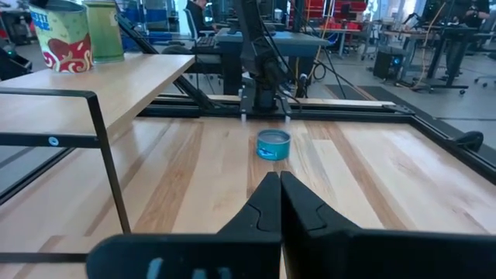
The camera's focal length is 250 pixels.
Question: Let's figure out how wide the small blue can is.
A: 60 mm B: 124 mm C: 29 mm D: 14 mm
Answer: A

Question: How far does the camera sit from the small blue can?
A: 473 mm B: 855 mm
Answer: A

